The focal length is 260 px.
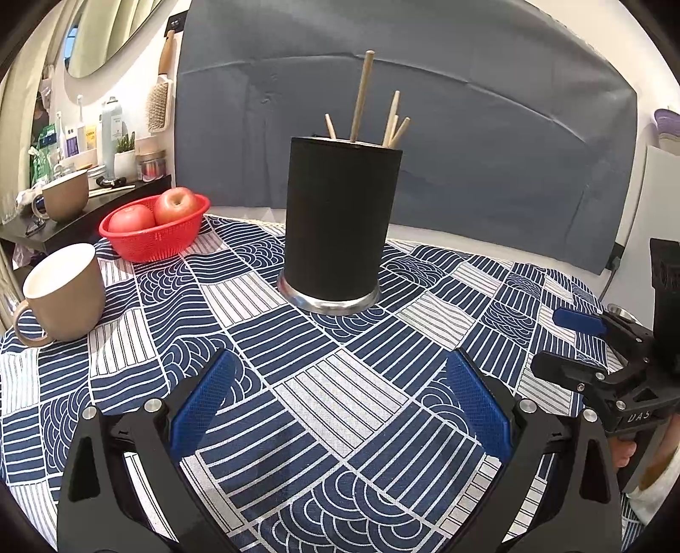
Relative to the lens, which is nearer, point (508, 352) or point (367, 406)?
point (367, 406)

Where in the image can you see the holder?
(340, 216)

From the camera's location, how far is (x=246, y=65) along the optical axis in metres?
0.349

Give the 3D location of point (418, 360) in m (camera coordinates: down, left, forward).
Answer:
(0.074, -0.071, 0.217)

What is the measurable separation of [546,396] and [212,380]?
280 millimetres

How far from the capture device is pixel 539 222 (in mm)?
448

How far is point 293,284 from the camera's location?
26.7 centimetres

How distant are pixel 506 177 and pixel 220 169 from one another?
577mm

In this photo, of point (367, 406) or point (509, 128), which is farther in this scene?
point (509, 128)

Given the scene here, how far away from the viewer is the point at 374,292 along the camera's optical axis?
0.936ft

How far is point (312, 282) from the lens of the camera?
0.253 meters

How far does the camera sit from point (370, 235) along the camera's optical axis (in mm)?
237

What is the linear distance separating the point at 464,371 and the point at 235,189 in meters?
0.521

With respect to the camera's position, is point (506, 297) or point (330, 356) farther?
point (506, 297)

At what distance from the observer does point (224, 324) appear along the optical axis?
223mm

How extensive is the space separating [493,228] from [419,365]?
40.7cm

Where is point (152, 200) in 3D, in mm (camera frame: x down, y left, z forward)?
(-133, 325, 357)

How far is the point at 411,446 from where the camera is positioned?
145 millimetres
